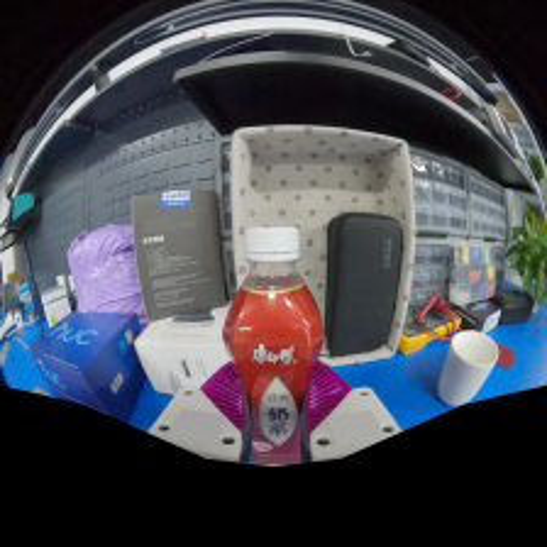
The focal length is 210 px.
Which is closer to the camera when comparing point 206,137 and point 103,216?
point 206,137

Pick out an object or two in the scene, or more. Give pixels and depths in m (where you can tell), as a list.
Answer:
- plant (526,257)
- dark box (179,255): 0.302 m
- blue table (404,379): 0.248 m
- clear bottle (272,330)
- blue box (91,360)
- patterned panel (313,184): 0.316 m

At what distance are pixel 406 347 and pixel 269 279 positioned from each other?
32.4 cm

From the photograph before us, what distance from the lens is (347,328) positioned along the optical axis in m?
0.29

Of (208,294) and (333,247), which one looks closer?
(333,247)

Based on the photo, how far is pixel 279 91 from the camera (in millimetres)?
264

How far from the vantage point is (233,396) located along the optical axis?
89 millimetres

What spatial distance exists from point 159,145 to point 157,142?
15 mm

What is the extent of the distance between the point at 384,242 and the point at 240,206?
19.7 cm

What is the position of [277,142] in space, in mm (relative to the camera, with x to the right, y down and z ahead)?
(3, -179, 256)

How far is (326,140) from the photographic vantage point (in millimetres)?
249

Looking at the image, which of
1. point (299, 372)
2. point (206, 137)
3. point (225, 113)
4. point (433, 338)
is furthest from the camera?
point (206, 137)

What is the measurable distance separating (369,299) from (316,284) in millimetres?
99

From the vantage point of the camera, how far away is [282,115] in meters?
0.35

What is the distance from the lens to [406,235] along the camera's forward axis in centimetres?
26.4

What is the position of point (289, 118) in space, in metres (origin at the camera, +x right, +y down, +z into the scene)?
(0.030, -0.324, 0.362)

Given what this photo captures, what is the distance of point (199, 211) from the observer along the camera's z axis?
0.31 meters

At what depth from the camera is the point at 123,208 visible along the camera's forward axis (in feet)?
1.64
